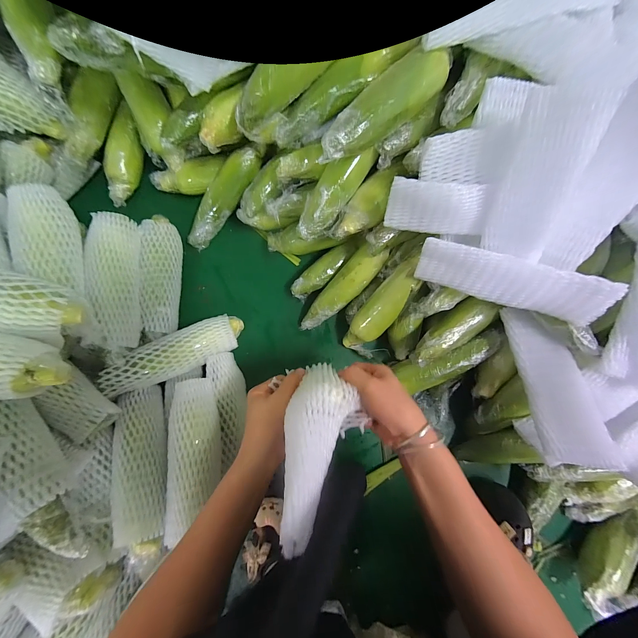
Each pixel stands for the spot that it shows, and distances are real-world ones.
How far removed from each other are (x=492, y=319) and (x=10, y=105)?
0.78 meters

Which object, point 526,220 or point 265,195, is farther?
point 265,195

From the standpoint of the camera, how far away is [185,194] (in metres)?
0.52

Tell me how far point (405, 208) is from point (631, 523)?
63.4cm

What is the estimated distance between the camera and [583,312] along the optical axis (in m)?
0.32

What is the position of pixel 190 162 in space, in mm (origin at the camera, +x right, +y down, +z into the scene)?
(-240, -292, 499)

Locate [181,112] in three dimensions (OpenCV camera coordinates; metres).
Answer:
(-0.217, -0.328, 0.425)

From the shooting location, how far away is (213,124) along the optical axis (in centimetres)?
40.6

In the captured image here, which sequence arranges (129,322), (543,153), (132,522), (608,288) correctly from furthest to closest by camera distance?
(129,322) → (132,522) → (608,288) → (543,153)

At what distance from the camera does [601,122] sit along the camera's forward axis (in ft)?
0.78

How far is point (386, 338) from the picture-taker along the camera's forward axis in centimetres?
50.2

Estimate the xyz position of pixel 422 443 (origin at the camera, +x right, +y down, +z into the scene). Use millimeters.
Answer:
(106, 128, 276)

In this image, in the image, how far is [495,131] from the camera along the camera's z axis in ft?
0.97

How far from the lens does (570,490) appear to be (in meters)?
0.43

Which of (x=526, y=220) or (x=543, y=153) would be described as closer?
(x=543, y=153)

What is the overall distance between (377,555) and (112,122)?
91.6 cm

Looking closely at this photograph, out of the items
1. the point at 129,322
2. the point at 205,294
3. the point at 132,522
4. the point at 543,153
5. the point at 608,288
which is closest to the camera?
the point at 543,153

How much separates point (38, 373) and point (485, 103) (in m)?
0.56

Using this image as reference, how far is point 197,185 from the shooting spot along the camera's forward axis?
0.52 m

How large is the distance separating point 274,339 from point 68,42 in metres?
0.47

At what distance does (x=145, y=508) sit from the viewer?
1.158 ft

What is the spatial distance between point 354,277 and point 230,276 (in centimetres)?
24.3

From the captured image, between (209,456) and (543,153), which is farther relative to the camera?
(209,456)
